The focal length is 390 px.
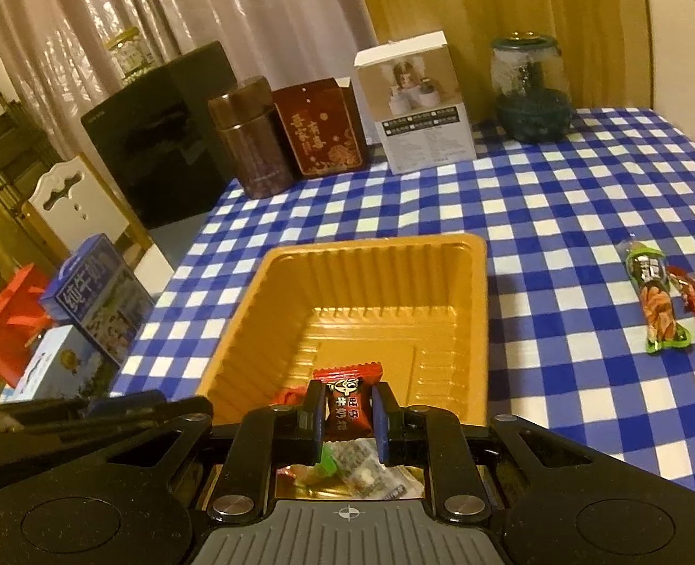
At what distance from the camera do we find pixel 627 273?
0.310 metres

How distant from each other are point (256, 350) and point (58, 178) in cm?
131.2

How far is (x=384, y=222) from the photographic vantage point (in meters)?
0.497

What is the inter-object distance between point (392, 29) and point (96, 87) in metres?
1.573

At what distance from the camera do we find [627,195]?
38.8 centimetres

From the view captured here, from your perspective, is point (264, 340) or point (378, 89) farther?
point (378, 89)

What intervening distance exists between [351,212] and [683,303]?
16.61 inches

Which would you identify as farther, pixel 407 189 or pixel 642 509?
pixel 407 189

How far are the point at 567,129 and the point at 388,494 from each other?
1.843 feet

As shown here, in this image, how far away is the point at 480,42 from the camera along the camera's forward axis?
0.531m

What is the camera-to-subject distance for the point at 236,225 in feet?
1.985

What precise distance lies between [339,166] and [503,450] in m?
0.592

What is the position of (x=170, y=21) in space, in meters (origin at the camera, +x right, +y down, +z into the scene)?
(-0.703, -1.048, 1.205)

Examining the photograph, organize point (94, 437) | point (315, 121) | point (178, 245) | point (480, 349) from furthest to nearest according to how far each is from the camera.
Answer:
1. point (178, 245)
2. point (315, 121)
3. point (480, 349)
4. point (94, 437)

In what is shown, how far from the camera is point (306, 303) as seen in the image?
1.330 ft

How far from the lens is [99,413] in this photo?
0.168 metres

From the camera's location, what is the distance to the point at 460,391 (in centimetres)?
26.7

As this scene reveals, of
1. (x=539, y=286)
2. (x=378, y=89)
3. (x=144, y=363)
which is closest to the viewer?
(x=539, y=286)

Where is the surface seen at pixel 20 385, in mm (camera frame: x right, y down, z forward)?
(-718, 217, 619)

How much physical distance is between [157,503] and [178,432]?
0.096 feet

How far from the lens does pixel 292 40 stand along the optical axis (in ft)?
4.266

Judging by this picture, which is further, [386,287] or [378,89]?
[378,89]

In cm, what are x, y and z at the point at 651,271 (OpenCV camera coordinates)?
(28.0, -1.3, 28.5)
